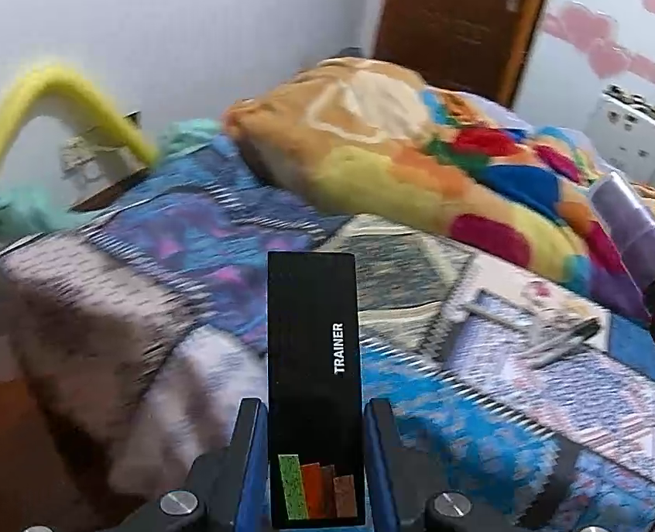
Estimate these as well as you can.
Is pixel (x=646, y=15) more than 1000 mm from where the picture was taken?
yes
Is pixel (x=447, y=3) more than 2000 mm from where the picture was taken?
yes
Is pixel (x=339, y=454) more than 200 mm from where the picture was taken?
no
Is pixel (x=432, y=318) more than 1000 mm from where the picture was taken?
no
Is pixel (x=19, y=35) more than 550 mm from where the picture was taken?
yes
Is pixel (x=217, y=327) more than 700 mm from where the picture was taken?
no
